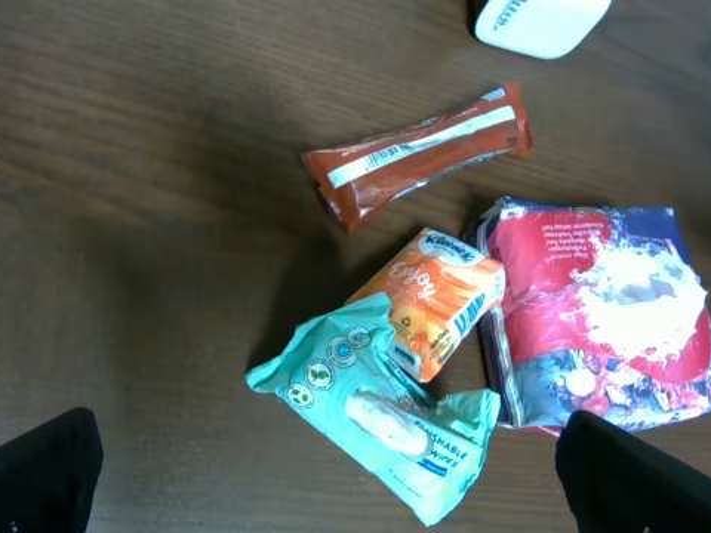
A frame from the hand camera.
1. What is the depth value of the spot at (702, 163)?
421 millimeters
2. What is the depth value of the spot at (291, 498)?
229 millimeters
3. What is the depth value of the spot at (525, 280)?
254 millimeters
4. What is the depth value of the spot at (311, 219)?
273 millimeters
5. What is the depth value of the spot at (369, 200)?
268 millimeters
6. What is the depth value of the spot at (231, 114)?
274 millimeters
7. Between the spot at (311, 219) and the spot at (291, 498), what's the distance?
145 millimeters
